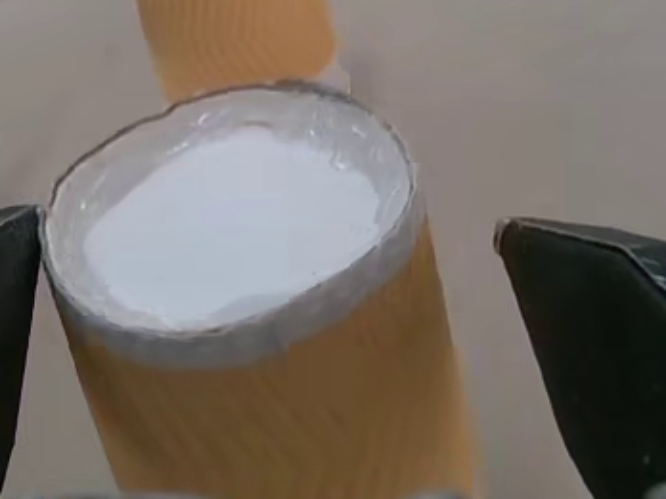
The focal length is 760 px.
1. Estimate the distance from the camera to the point at [383, 132]. Reply in plain English.
105 mm.
2. More than 50 mm between the camera and the point at [626, 278]?
Yes
3. What's the depth to the point at [274, 195]? Reply in plain English.
The point at [274, 195] sits about 101 mm away.
4. Pick the nearer of the point at [406, 375] and the point at [146, 12]. Reply in plain English.
It's the point at [406, 375].
